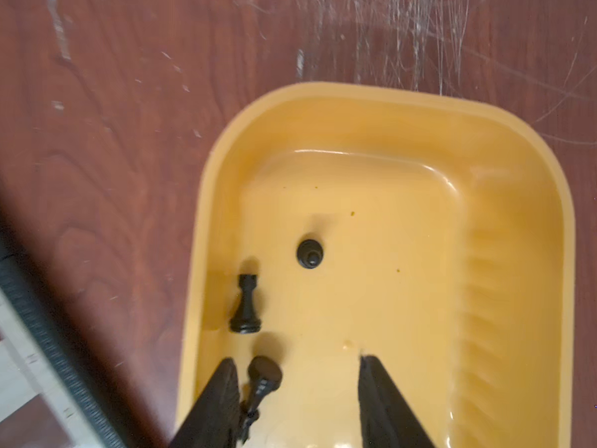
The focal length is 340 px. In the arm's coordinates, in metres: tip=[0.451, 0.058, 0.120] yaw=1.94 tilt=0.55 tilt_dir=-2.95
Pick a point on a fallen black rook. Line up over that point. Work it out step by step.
Fallen black rook: pixel (246, 305)
Spot straight below the gripper: (275, 291)
Gap right in the picture ≈ -0.017 m
Gap up in the picture ≈ -0.004 m
Picture right, in the arm's axes = (cos(yaw), sin(yaw)) = (cos(1.94), sin(1.94)) = (-0.361, 0.933)
Picture up, in the arm's axes = (-sin(yaw), cos(yaw)) = (-0.933, -0.361)
Move = gap right * picture right + gap up * picture up = -0.017 * (-0.361, 0.933) + (-0.004) * (-0.933, -0.361) = (0.010, -0.014) m
Goal = tip + move = (0.451, 0.058) + (0.010, -0.014) = (0.461, 0.044) m
Length of the move = sqrt(0.010^2 + (-0.014)^2) = 0.017 m
Lined up before moving (within 0.02 m)? 0.017 < 0.02, so yes
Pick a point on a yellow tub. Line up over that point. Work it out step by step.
Yellow tub: pixel (513, 256)
Spot straight below the gripper: (275, 291)
Gap right in the picture ≈ 0.125 m
Gap up in the picture ≈ 0.020 m
Picture right, in the arm's axes = (cos(yaw), sin(yaw)) = (cos(1.94), sin(1.94)) = (-0.361, 0.933)
Picture up, in the arm's axes = (-sin(yaw), cos(yaw)) = (-0.933, -0.361)
Move = gap right * picture right + gap up * picture up = 0.125 * (-0.361, 0.933) + 0.020 * (-0.933, -0.361) = (-0.064, 0.109) m
Goal = tip + move = (0.451, 0.058) + (-0.064, 0.109) = (0.387, 0.167) m
Length of the move = sqrt((-0.064)^2 + 0.109^2) = 0.126 m
Lined up before moving (within 0.02 m)? 0.126 >= 0.02, so no
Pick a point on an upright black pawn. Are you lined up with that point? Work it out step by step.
Upright black pawn: pixel (310, 253)
Spot straight below the gripper: (275, 291)
Gap right in the picture ≈ 0.020 m
Gap up in the picture ≈ 0.021 m
Picture right, in the arm's axes = (cos(yaw), sin(yaw)) = (cos(1.94), sin(1.94)) = (-0.361, 0.933)
Picture up, in the arm's axes = (-sin(yaw), cos(yaw)) = (-0.933, -0.361)
Move = gap right * picture right + gap up * picture up = 0.020 * (-0.361, 0.933) + 0.021 * (-0.933, -0.361) = (-0.027, 0.011) m
Goal = tip + move = (0.451, 0.058) + (-0.027, 0.011) = (0.424, 0.069) m
Length of the move = sqrt((-0.027)^2 + 0.011^2) = 0.029 m
Lined up (within 0.02 m)? 0.029 >= 0.02, so no
